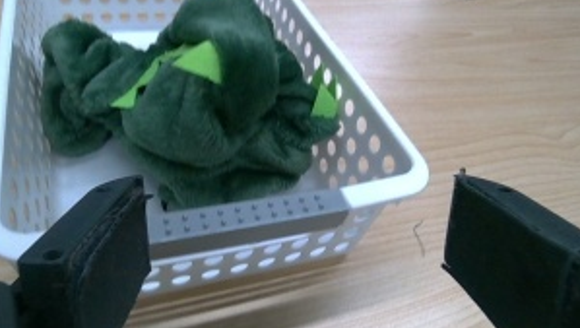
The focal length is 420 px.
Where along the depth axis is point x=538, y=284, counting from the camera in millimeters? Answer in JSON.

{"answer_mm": 76}

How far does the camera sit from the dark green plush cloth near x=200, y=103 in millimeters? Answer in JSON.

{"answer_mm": 165}

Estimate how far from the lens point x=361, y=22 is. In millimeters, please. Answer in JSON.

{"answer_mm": 439}

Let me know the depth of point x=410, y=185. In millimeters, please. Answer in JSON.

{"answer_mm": 178}

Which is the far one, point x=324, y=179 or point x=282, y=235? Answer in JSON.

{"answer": "point x=324, y=179"}

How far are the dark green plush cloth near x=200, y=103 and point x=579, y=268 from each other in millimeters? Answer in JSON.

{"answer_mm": 132}

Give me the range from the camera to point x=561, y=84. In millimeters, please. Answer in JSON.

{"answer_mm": 431}

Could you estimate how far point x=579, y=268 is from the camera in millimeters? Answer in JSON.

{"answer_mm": 68}

